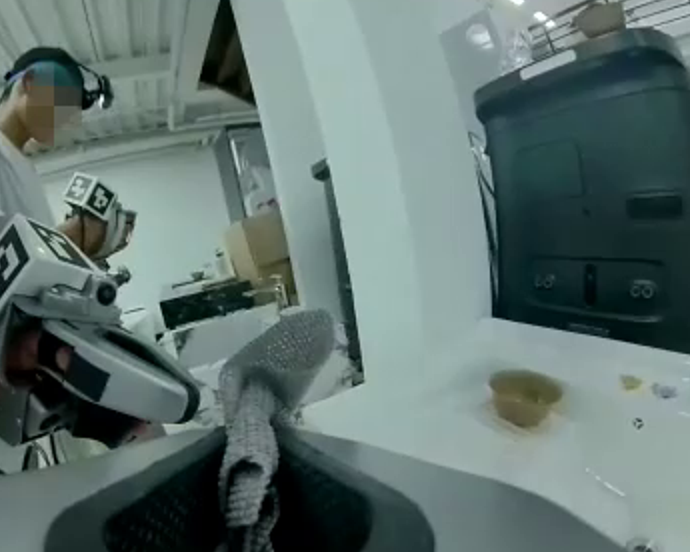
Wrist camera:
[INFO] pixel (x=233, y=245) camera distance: 1.6 metres
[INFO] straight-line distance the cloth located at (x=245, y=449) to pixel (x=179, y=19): 2.4 metres
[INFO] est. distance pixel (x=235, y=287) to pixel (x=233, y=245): 0.3 metres
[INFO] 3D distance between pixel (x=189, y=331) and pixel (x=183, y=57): 2.2 metres
